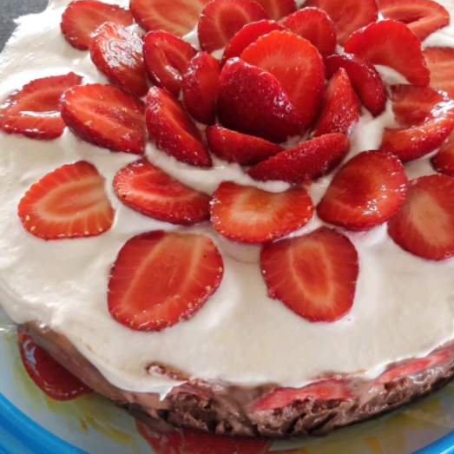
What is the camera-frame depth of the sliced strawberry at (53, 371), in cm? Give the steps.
Edge pixels: (17, 330), (89, 392)
Real size across the view ≈ 4.2 cm
Size in pixels = sqrt((89 - 17)^2 + (392 - 330)^2) = 95 px
Focal length ≈ 760 px
Distance = focal length * real size / size in pixels = 760 * 4.2 / 95 = 33.6 cm
